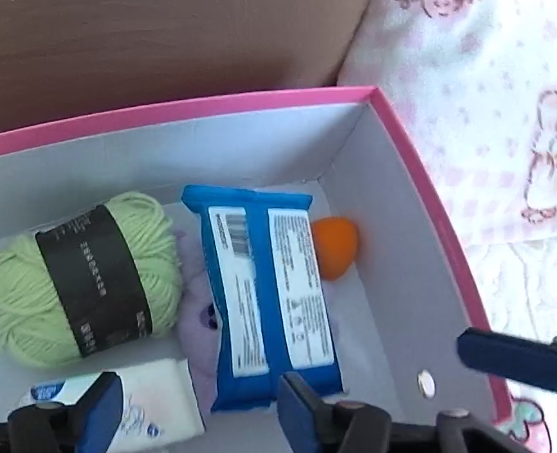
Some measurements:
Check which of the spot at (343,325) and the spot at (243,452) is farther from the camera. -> spot at (343,325)
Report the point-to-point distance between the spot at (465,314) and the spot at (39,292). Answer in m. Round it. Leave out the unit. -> 0.22
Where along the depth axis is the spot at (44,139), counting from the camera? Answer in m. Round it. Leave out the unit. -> 0.22
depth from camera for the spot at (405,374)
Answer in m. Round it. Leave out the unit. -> 0.30
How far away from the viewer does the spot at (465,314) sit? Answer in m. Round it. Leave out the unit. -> 0.24
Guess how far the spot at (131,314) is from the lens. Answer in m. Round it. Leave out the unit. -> 0.23
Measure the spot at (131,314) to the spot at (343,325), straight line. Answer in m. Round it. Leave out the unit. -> 0.15
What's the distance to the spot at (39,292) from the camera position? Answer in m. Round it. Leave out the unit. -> 0.21
